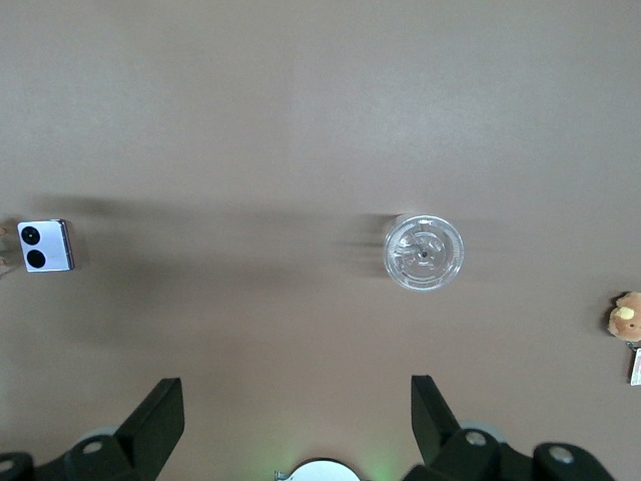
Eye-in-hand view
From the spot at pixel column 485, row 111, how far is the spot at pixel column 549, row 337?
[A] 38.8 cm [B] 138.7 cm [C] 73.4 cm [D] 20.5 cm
A

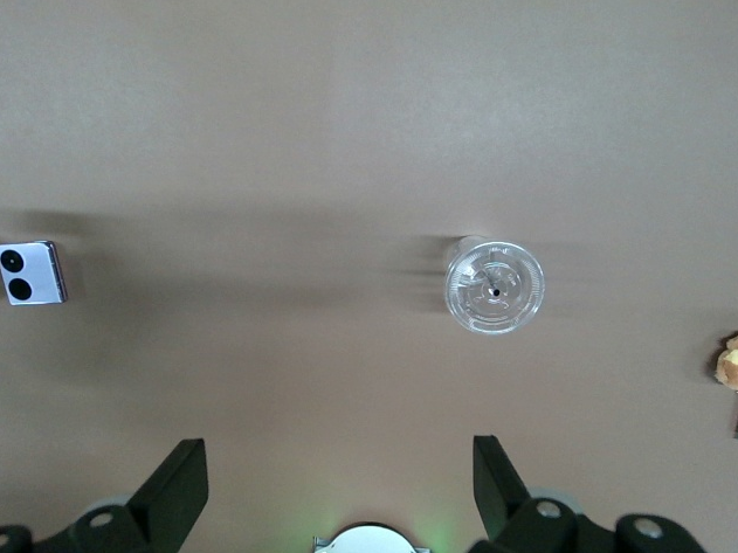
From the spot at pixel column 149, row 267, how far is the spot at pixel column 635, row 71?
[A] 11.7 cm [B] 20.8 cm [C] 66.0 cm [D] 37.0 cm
C

